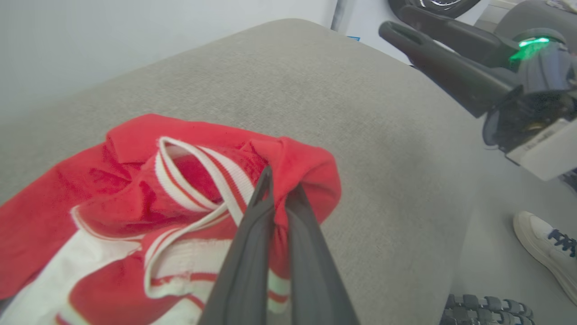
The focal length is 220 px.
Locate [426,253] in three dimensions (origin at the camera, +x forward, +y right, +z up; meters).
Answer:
(0.217, 0.139, -0.098)

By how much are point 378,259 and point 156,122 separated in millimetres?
225

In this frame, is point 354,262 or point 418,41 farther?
point 354,262

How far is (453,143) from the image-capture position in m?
0.314

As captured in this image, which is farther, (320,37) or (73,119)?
(320,37)

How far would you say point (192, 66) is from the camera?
34.5 centimetres

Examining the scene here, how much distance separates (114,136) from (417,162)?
0.320 metres

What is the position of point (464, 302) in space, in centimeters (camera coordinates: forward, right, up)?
(36.8, 31.0, -25.8)

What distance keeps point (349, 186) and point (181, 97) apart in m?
0.239

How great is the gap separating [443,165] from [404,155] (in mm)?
56

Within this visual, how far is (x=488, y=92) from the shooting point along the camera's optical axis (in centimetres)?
11.3

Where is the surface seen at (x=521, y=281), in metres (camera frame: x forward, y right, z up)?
(0.576, 0.660, -0.355)

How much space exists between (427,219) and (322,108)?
18.5cm

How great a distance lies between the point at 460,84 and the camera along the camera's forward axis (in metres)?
0.122

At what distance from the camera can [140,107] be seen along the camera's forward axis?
27.0cm

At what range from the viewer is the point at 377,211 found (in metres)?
0.229

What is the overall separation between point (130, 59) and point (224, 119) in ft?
1.236

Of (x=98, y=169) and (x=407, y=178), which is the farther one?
(x=407, y=178)

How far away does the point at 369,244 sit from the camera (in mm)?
209

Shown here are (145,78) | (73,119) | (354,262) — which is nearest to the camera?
(354,262)

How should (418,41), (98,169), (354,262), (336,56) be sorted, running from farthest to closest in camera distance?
(336,56), (354,262), (98,169), (418,41)

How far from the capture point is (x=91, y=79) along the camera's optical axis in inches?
17.13

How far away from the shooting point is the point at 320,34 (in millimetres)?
489
